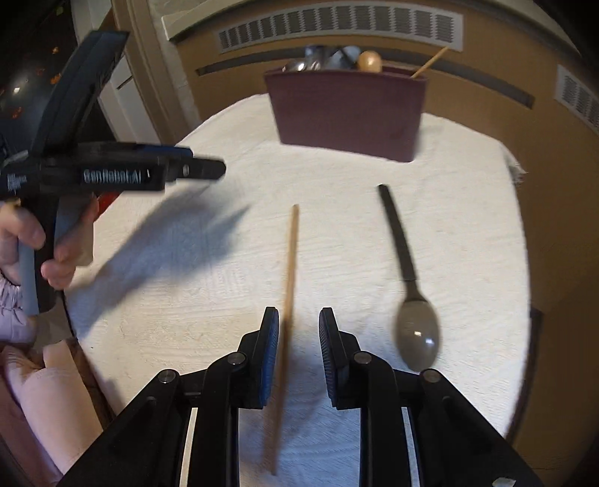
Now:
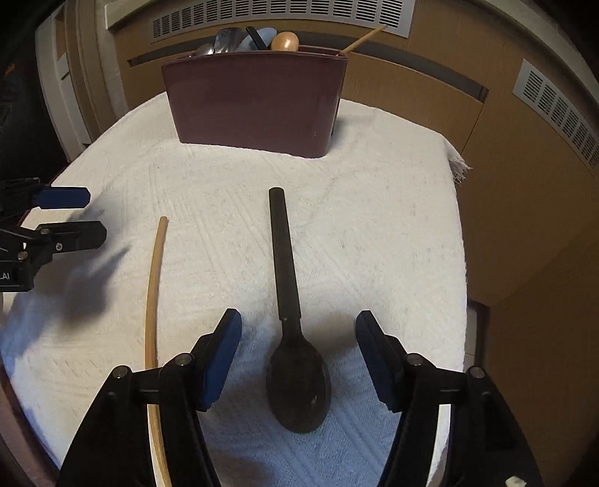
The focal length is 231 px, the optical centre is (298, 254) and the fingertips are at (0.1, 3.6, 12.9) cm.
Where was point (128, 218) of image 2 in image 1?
[248, 203]
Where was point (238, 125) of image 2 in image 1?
[338, 132]
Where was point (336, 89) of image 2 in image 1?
[419, 106]
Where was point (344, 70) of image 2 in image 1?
[425, 90]
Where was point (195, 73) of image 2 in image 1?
[297, 85]
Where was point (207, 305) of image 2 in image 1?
[342, 270]
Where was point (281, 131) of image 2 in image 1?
[377, 138]
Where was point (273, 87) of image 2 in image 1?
[369, 101]
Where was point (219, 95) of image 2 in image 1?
[321, 105]
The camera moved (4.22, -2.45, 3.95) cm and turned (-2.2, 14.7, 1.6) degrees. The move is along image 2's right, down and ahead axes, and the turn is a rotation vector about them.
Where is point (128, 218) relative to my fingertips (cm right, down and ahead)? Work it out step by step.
In image 1: (248, 203)
Lens distortion: too large to triangulate
Estimated depth: about 15.9 cm
Right of the camera: about -14.7 cm
Down from the camera: about -3.1 cm
Offset = (right, down, depth) - fingertips = (-14.7, -3.1, 15.9) - (0.1, 3.6, 12.9) = (-14.8, -6.7, 3.0) cm
Would closing now pinch that exact spot? no
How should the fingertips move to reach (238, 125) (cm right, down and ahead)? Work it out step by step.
In image 1: (338, 132)
Lens distortion: too large to triangulate
Estimated depth: about 19.5 cm
Right of the camera: about -5.8 cm
Down from the camera: about -12.6 cm
Offset = (right, down, depth) - fingertips = (-5.8, -12.6, 19.5) - (0.1, 3.6, 12.9) = (-5.9, -16.2, 6.6) cm
Would closing now pinch that exact spot? no
